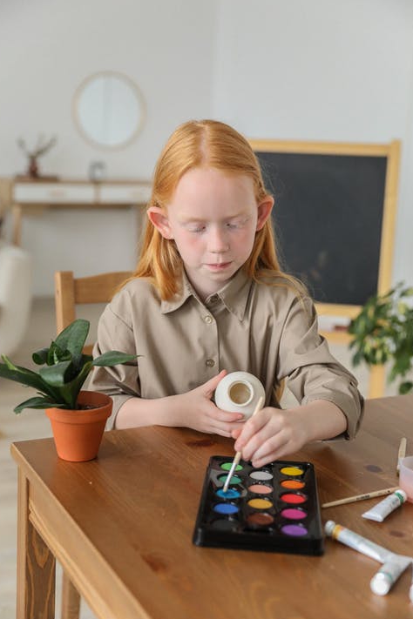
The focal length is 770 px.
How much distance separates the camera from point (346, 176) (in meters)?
4.33

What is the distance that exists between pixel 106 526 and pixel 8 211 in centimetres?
481

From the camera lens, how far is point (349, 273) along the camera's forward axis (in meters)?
4.38

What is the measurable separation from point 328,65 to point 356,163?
95 centimetres

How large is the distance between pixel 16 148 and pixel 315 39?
2.17 meters

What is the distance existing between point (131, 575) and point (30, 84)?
508cm

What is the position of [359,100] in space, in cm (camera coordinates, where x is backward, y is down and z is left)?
(-478, -130, -95)

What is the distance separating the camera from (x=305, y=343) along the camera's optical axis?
4.50 feet

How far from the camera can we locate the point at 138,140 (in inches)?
231

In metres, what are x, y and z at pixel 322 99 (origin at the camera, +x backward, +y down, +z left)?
(-4.93, -1.34, -0.74)

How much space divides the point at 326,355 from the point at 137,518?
52 cm

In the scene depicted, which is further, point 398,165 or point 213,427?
point 398,165

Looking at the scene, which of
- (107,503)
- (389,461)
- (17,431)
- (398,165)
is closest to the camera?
(107,503)

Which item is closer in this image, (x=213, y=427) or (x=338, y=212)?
(x=213, y=427)

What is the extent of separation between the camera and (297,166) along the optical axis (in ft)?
14.5

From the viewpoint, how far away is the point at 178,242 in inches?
49.9

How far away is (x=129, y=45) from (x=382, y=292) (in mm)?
2815

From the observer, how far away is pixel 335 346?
180 inches

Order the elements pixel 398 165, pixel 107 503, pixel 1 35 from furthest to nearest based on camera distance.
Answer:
1. pixel 1 35
2. pixel 398 165
3. pixel 107 503

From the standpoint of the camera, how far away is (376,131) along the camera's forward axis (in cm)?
476

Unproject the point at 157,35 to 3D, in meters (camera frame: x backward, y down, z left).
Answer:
(-5.77, -2.05, 0.37)

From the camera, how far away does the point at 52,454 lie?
3.64 ft

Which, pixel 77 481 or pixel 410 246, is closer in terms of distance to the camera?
pixel 77 481
